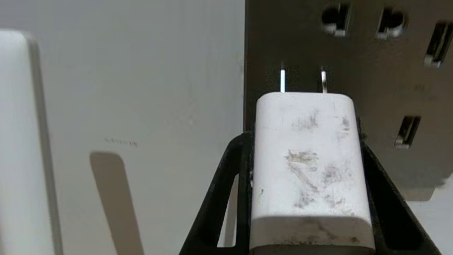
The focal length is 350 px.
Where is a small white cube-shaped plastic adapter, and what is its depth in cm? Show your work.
Pixel: (311, 223)
Edge pixels: (253, 188), (366, 191)
Apparent span = √((366 − 253)² + (191 − 188)²) = 113 px
Actual span ≈ 2.9 cm
Depth = focal length × actual span ÷ apparent span = 350 × 2.9 ÷ 113 = 9.0 cm
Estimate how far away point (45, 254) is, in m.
0.098
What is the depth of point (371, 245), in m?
0.083
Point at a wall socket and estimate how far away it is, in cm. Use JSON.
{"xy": [415, 49], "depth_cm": 11.2}
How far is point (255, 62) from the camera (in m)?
0.116
